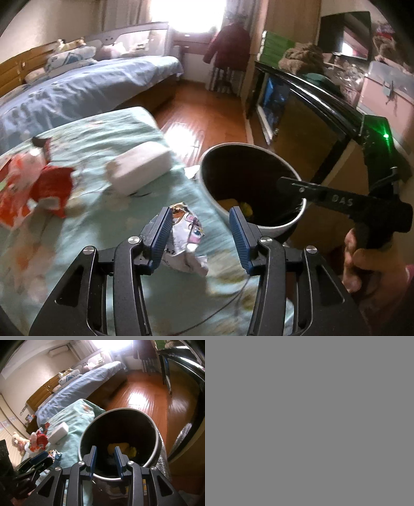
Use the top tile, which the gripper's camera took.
The camera depth at the teal sheet at pixel x=103, y=144 is 0.240 m.
The image puts point x=290, y=242 at a depth of 0.404 m.
The distance from the camera to point x=292, y=231 is 0.225 m.
The z-distance from the camera to the black-framed cabinet at pixel x=298, y=109 is 0.435 m.
The actual distance between the crumpled cartoon-print wrapper at pixel x=186, y=233 and the white rectangular pack at pixel x=141, y=168 is close to 0.092 m.
Relative to the camera, the blue cover at pixel x=78, y=85 sits at a depth of 0.456 m.
